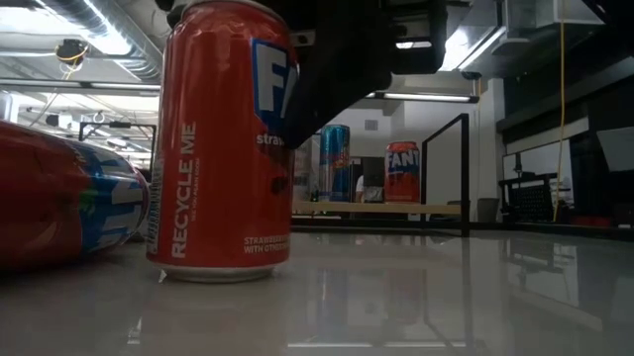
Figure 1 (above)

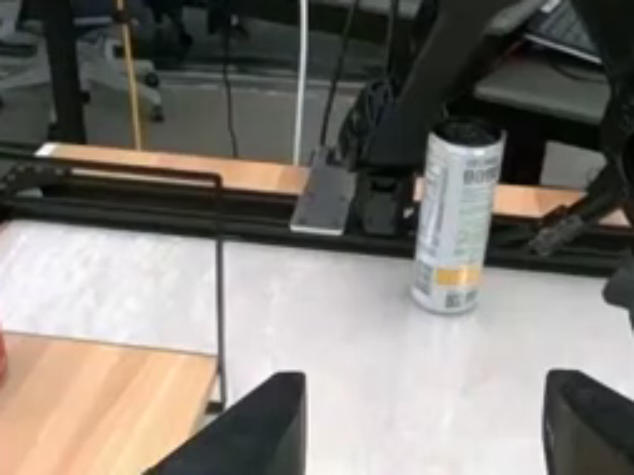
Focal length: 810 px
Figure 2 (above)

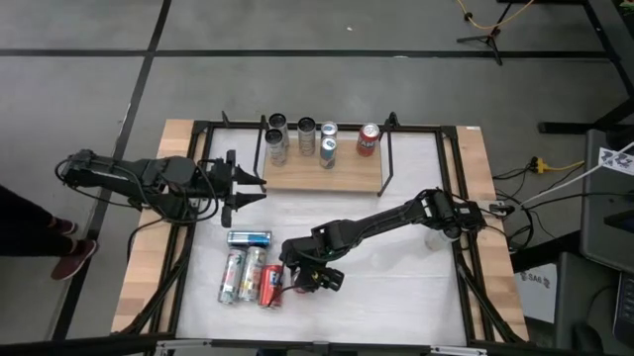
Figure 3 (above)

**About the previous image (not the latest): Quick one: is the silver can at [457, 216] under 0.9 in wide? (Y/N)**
N.

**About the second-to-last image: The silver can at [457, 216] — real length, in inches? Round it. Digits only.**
6

